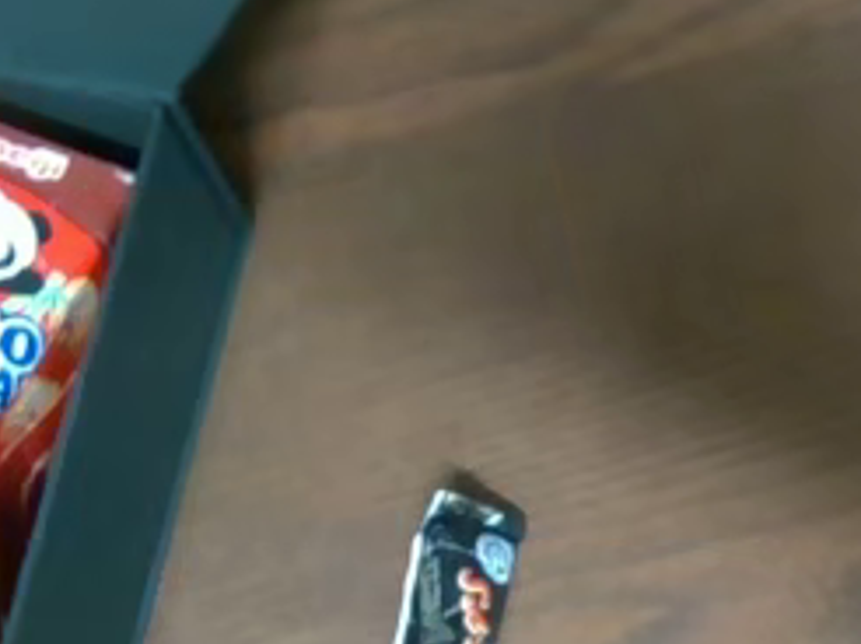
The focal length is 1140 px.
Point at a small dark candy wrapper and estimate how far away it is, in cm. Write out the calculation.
Location: (470, 533)
Endpoints: (401, 624), (494, 642)
Span in the image = sqrt((494 - 401)^2 + (642 - 624)^2) = 95 px
Actual span: about 2.8 cm
Depth = focal length * actual span / span in the image = 1140 * 2.8 / 95 = 33.6 cm
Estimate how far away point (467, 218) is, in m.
0.382
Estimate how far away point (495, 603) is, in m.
0.341
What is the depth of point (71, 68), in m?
0.305
